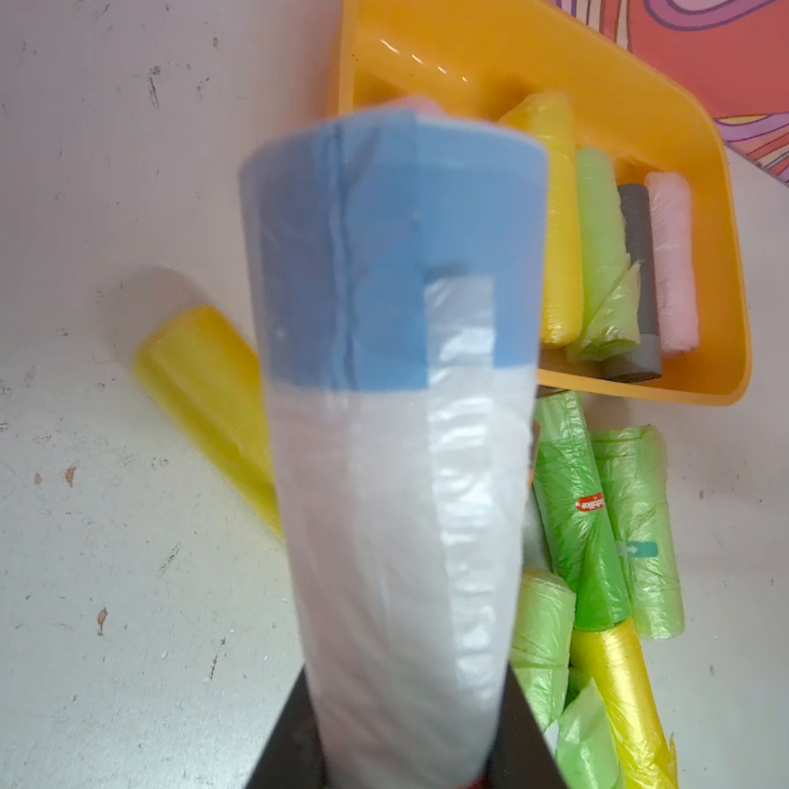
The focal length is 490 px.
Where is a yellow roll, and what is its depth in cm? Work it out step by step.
Pixel: (544, 117)
Endpoints: (532, 96), (577, 337)
Size in the image = sqrt((577 - 532)^2 + (337 - 96)^2) = 245 px
Actual size ≈ 16.0 cm
Distance from the camera = focal length * actual size / size in the image = 490 * 16.0 / 245 = 32.0 cm
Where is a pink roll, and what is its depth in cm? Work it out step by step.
Pixel: (671, 200)
Endpoints: (667, 172), (682, 354)
Size in the image = sqrt((682 - 667)^2 + (354 - 172)^2) = 183 px
Actual size ≈ 14.3 cm
Distance from the camera = focal length * actual size / size in the image = 490 * 14.3 / 183 = 38.3 cm
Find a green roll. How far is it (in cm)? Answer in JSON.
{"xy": [632, 460], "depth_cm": 34.7}
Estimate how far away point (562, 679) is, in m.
0.282
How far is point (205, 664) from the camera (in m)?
0.242
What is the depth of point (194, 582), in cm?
24.4
